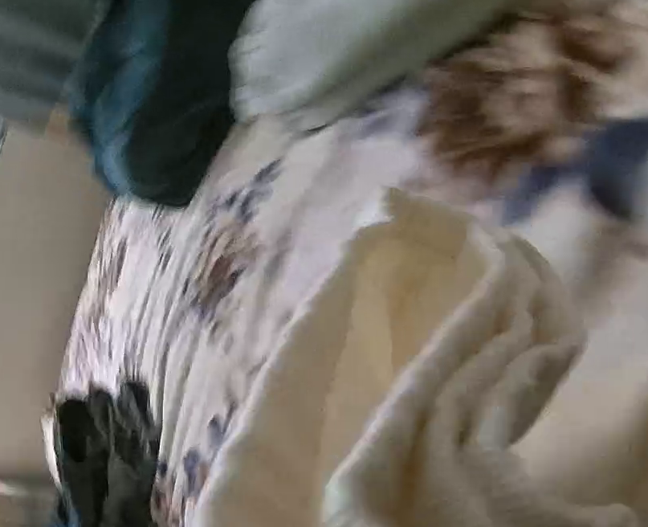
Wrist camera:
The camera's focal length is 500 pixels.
Please report the distance between the lens and pixel (30, 492). In millimetres, please. Return JSON.
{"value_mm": 1903}
how far apart pixel (581, 199) and pixel (577, 447)
In millimetres, please. Return JSON.
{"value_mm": 105}
what is the distance from camera to pixel (147, 6) minus the distance to pixel (633, 460)
In millimetres, please. Return JSON.
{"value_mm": 421}
